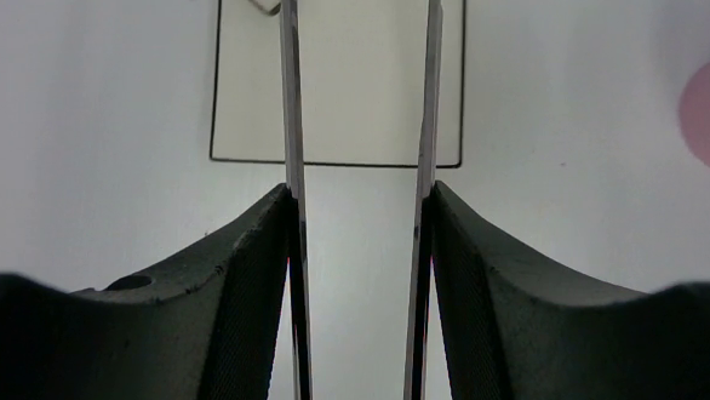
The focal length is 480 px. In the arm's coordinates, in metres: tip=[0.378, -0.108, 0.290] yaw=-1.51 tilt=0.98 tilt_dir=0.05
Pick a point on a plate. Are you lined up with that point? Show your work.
Plate: at (355, 70)
Spot straight below the gripper: (358, 184)
Gap right in the picture: about -0.002 m
Gap up in the picture: about 0.100 m
Picture right, in the arm's axes = (cos(yaw), sin(yaw)) = (cos(-1.51), sin(-1.51)) = (0.061, -0.998)
Picture up, in the arm's axes = (-sin(yaw), cos(yaw)) = (0.998, 0.061)
Move = gap right * picture right + gap up * picture up = -0.002 * (0.061, -0.998) + 0.100 * (0.998, 0.061) = (0.100, 0.008) m
Target = tip + move = (0.378, -0.108) + (0.100, 0.008) = (0.478, -0.100) m
Distance to move = sqrt(0.100^2 + 0.008^2) = 0.100 m
Lined up (within 0.02 m)? 0.100 >= 0.02, so no
